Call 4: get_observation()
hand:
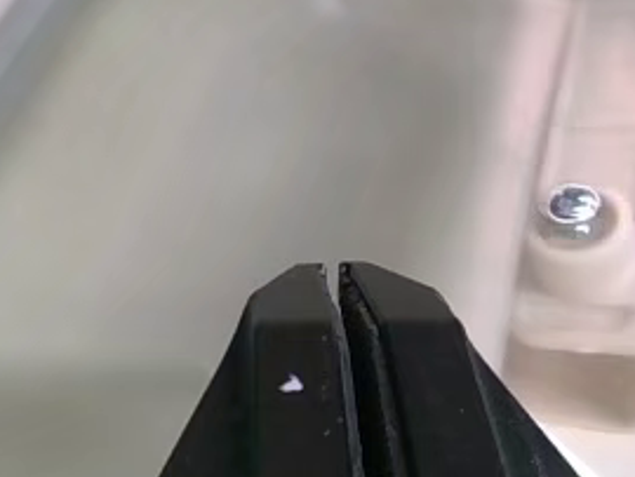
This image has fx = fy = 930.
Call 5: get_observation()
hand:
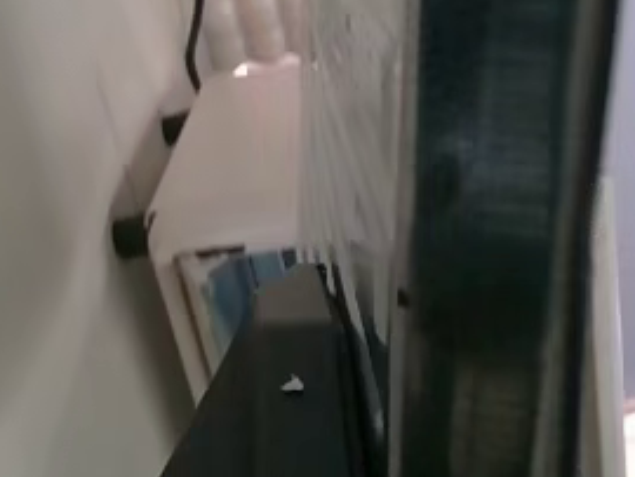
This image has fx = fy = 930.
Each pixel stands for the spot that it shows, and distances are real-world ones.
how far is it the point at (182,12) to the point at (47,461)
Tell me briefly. roughly 359 mm
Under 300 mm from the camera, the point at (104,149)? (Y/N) N
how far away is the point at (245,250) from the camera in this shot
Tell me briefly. About 354 mm.
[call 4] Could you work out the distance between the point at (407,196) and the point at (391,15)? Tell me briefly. About 57 mm.
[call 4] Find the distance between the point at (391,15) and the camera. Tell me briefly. The point at (391,15) sits about 237 mm away.
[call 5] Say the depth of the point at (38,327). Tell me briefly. The depth is 282 mm.
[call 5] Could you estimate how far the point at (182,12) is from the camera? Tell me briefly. It's about 566 mm away.
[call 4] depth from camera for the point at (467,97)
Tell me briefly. Estimated at 222 mm.
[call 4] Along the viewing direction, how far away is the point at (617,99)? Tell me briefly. Around 221 mm.
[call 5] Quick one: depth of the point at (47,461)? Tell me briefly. Maybe 273 mm.
